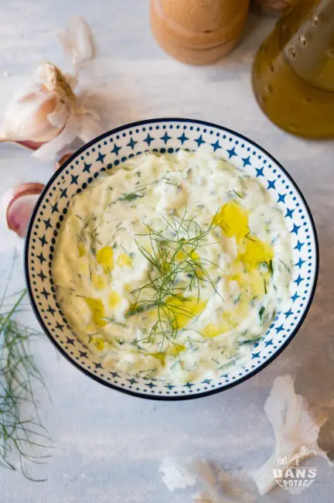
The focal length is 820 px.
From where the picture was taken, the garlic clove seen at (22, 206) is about 463mm away.
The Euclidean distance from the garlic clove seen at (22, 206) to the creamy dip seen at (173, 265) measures 102mm.
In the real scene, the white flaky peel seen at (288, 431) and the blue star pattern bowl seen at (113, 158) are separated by 176mm, point to point.
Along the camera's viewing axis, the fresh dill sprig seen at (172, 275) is 417mm out.
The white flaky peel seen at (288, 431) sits 448mm from the camera.
